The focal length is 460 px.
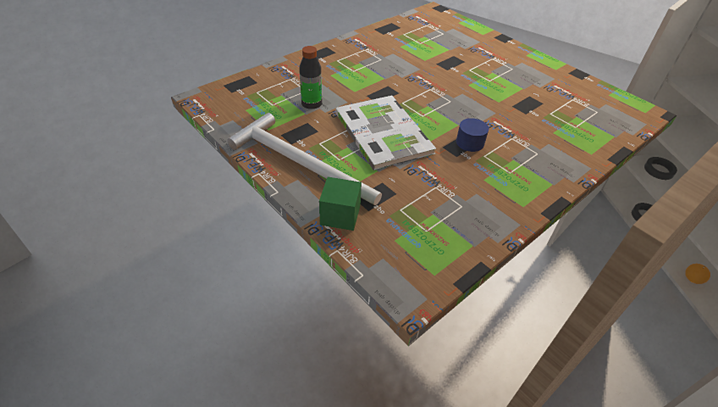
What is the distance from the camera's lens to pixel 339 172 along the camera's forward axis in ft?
2.82

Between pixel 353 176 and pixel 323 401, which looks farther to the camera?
pixel 323 401

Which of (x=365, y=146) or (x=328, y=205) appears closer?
(x=328, y=205)

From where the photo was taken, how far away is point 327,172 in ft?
2.84

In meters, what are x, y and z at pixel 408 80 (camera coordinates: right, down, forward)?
(0.121, -0.299, 1.135)

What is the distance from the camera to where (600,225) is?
1831 mm

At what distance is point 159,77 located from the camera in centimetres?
245.7

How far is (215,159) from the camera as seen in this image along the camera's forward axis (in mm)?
2022

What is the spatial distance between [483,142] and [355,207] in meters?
0.35

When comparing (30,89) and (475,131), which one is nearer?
(475,131)

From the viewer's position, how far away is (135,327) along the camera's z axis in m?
1.46

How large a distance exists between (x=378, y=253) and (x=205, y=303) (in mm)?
967

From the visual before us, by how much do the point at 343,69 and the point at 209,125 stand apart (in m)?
0.37

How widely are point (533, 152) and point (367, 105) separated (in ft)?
1.20

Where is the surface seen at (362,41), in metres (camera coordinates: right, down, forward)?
(0.010, -0.439, 1.264)

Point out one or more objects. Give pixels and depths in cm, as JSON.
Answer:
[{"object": "bottle", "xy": [310, 79], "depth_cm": 98.5}, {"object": "cylinder", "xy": [472, 135], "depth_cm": 92.7}, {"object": "hammer", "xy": [294, 153], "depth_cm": 89.7}, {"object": "book", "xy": [384, 132], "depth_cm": 96.6}]

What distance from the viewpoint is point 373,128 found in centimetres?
97.5

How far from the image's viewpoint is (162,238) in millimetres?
1711
